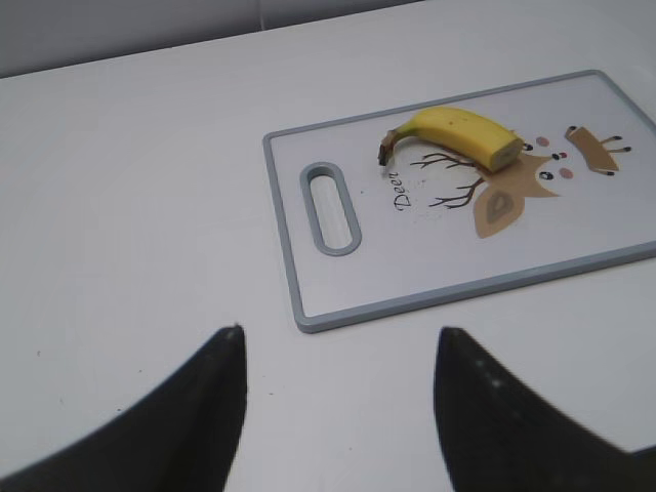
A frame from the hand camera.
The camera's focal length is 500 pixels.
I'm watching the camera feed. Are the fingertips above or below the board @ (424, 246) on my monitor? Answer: Below.
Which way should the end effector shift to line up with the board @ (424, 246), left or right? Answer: Right.
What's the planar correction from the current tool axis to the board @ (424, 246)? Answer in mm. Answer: 73 mm to the right; 84 mm down.
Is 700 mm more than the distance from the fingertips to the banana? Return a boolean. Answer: True
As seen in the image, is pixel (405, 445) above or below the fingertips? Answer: Below.
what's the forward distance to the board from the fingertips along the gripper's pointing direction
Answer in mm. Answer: 277 mm.
